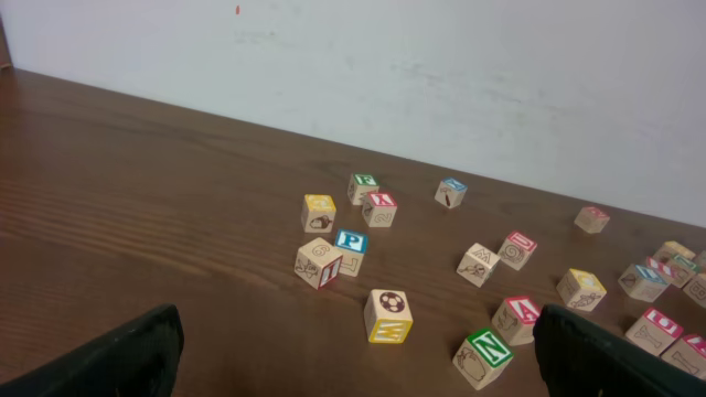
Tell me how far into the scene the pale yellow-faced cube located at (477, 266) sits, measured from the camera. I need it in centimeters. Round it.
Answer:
37 centimeters
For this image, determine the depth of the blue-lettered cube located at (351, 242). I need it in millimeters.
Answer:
343 millimeters
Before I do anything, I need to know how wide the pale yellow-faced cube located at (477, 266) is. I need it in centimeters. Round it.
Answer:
3 centimeters
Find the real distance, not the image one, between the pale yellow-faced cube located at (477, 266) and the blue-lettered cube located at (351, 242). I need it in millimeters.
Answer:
135 millimeters
